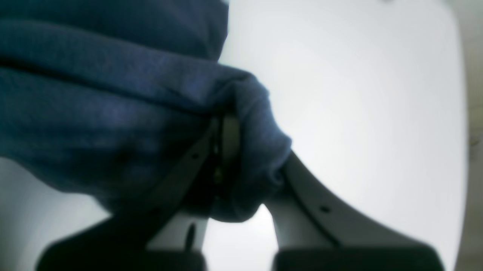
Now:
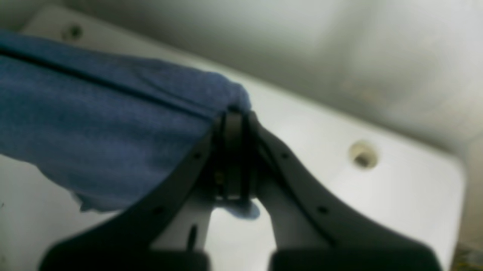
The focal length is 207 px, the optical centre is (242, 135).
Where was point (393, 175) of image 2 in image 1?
[400, 14]
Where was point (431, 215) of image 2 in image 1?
[429, 54]
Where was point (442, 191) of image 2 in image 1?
[436, 33]
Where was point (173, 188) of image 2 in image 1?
on the gripper
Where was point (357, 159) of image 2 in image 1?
out of view
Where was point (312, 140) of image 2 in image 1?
out of view
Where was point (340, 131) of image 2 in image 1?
out of view
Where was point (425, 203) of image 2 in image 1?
[424, 43]
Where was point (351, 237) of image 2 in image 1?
on the gripper
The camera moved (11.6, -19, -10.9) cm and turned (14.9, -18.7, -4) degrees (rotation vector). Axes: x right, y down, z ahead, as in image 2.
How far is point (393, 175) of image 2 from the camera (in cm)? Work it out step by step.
In image 1: (400, 14)
Lens distortion: small
Corrected for the turn = (400, 14) rotated by (-14.9, 18.7, 4) degrees = (523, 63)
Parallax in x = 523 - 393 = 130 px
Pixels from centre = 523 - 242 = 281 px
Depth = (focal length * move right - pixels from centre * move ahead) / parallax = (207 * 11.6 - 281 * (-10.9)) / 130 = (2401.2 - (-3062.9)) / 130 = 5464.1 / 130 = 42.0 cm
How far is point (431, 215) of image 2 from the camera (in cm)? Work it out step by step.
In image 1: (429, 54)
Lens distortion: small
Corrected for the turn = (429, 54) rotated by (-14.9, 18.7, 4) degrees = (591, 109)
Parallax in x = 591 - 431 = 160 px
Pixels from centre = 591 - 242 = 349 px
Depth = (focal length * move right - pixels from centre * move ahead) / parallax = (207 * 11.6 - 349 * (-10.9)) / 160 = (2401.2 - (-3804.1)) / 160 = 6205.3 / 160 = 38.8 cm
